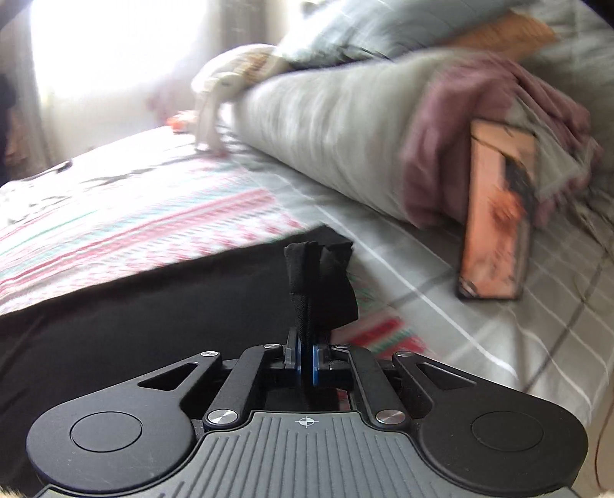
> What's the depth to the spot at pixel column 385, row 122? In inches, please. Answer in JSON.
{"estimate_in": 9.4}
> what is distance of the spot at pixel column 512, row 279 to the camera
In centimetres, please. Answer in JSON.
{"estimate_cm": 21.4}
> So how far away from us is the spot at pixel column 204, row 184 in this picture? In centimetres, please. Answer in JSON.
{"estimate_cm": 47.0}
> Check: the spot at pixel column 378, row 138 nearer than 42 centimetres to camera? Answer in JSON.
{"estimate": true}
